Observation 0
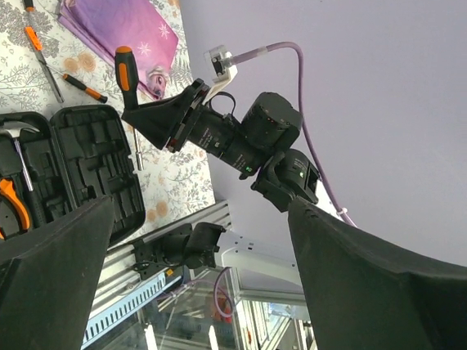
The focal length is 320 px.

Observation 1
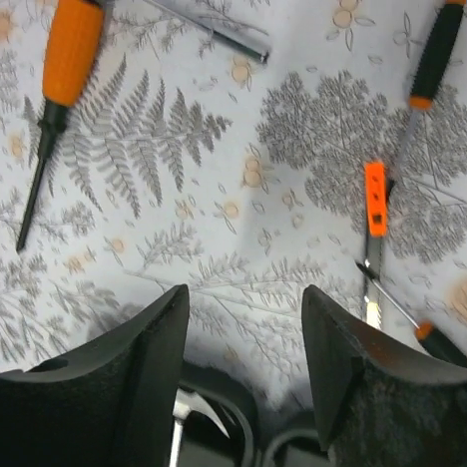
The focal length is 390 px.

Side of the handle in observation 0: left.
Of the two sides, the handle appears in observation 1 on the right.
